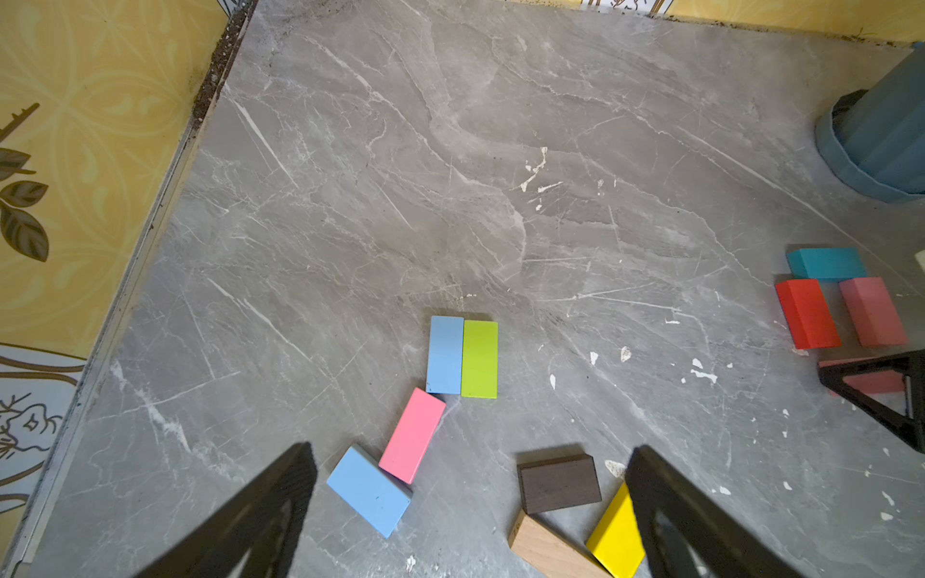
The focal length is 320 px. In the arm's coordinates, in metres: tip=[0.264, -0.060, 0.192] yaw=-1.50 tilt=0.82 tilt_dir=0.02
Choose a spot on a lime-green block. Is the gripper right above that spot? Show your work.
Lime-green block: at (480, 332)
Spot straight below the gripper: (453, 424)
Offset right in the picture: about 0.022 m
Offset up in the picture: about 0.071 m
Picture right, in the arm's axes = (cos(yaw), sin(yaw)) = (cos(-1.50), sin(-1.50)) = (0.071, -0.997)
Picture up, in the arm's axes = (-sin(yaw), cos(yaw)) = (0.997, 0.071)
Move = offset right * picture right + offset up * picture up = 0.022 * (0.071, -0.997) + 0.071 * (0.997, 0.071) = (0.072, -0.017) m
Goal = tip + move = (0.264, -0.060) + (0.072, -0.017) = (0.336, -0.077) m
Distance to move = sqrt(0.072^2 + (-0.017)^2) = 0.074 m
Lined up (within 0.02 m)? 0.074 >= 0.02, so no
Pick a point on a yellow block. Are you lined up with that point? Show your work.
Yellow block: at (614, 543)
Spot straight below the gripper: (453, 424)
Offset right in the picture: about 0.120 m
Offset up in the picture: about -0.076 m
Picture right, in the arm's axes = (cos(yaw), sin(yaw)) = (cos(-1.50), sin(-1.50)) = (0.071, -0.997)
Picture up, in the arm's axes = (-sin(yaw), cos(yaw)) = (0.997, 0.071)
Move = offset right * picture right + offset up * picture up = 0.120 * (0.071, -0.997) + (-0.076) * (0.997, 0.071) = (-0.067, -0.125) m
Goal = tip + move = (0.264, -0.060) + (-0.067, -0.125) = (0.197, -0.185) m
Distance to move = sqrt((-0.067)^2 + (-0.125)^2) = 0.142 m
Lined up (within 0.02 m)? 0.142 >= 0.02, so no
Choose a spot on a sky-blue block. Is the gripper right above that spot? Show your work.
Sky-blue block: at (367, 488)
Spot straight below the gripper: (453, 424)
Offset right in the picture: about -0.064 m
Offset up in the picture: about -0.041 m
Picture right, in the arm's axes = (cos(yaw), sin(yaw)) = (cos(-1.50), sin(-1.50)) = (0.071, -0.997)
Picture up, in the arm's axes = (-sin(yaw), cos(yaw)) = (0.997, 0.071)
Move = offset right * picture right + offset up * picture up = -0.064 * (0.071, -0.997) + (-0.041) * (0.997, 0.071) = (-0.045, 0.061) m
Goal = tip + move = (0.264, -0.060) + (-0.045, 0.061) = (0.219, 0.001) m
Distance to move = sqrt((-0.045)^2 + 0.061^2) = 0.076 m
Lined up (within 0.02 m)? 0.076 >= 0.02, so no
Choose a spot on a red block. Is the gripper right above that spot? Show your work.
Red block: at (811, 321)
Spot straight below the gripper: (453, 424)
Offset right in the picture: about 0.330 m
Offset up in the picture: about 0.081 m
Picture right, in the arm's axes = (cos(yaw), sin(yaw)) = (cos(-1.50), sin(-1.50)) = (0.071, -0.997)
Picture up, in the arm's axes = (-sin(yaw), cos(yaw)) = (0.997, 0.071)
Move = offset right * picture right + offset up * picture up = 0.330 * (0.071, -0.997) + 0.081 * (0.997, 0.071) = (0.104, -0.323) m
Goal = tip + move = (0.264, -0.060) + (0.104, -0.323) = (0.368, -0.383) m
Distance to move = sqrt(0.104^2 + (-0.323)^2) = 0.339 m
Lined up (within 0.02 m)? 0.339 >= 0.02, so no
